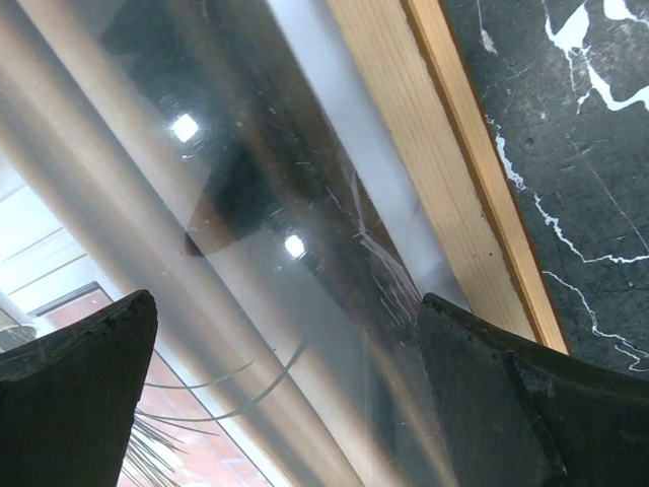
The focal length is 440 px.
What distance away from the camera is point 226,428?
20.5 centimetres

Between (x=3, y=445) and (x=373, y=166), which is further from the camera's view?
(x=373, y=166)

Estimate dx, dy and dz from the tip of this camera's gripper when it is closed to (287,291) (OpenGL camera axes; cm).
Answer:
(0.0, 0.2, -1.1)

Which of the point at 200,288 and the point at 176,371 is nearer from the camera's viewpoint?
the point at 200,288

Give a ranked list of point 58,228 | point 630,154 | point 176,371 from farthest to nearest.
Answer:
point 176,371, point 58,228, point 630,154

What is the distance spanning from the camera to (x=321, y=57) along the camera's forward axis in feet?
0.393

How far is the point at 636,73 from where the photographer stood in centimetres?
11.7

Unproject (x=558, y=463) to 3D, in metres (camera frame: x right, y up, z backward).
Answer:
(0.038, -0.036, -0.074)

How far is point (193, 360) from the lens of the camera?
0.607 feet

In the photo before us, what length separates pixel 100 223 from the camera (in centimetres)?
15.6

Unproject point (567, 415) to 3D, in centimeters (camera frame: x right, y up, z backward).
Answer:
(3.8, -2.7, -7.2)

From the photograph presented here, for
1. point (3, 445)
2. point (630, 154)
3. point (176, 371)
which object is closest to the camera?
point (3, 445)

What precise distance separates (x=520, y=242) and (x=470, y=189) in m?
0.026

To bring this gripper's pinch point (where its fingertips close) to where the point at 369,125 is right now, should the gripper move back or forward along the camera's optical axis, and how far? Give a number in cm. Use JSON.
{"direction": "back", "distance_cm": 2.1}

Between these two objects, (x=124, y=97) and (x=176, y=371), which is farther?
(x=176, y=371)

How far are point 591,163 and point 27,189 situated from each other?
0.186m

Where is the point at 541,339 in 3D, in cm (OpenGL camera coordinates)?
(7.5, -3.3, -15.7)

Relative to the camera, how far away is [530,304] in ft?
0.495

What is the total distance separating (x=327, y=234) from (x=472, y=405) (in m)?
0.067

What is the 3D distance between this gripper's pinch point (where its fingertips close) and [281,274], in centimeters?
1.2

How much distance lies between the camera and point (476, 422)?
0.105 m

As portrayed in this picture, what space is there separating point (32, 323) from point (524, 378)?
7.86 inches

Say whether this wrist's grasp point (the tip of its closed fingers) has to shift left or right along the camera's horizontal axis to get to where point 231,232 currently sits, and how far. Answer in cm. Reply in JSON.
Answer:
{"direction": "left", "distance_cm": 1.9}

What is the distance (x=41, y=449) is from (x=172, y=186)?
0.292 feet

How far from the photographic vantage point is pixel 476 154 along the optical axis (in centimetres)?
12.9

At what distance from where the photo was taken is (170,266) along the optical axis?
16.1 cm
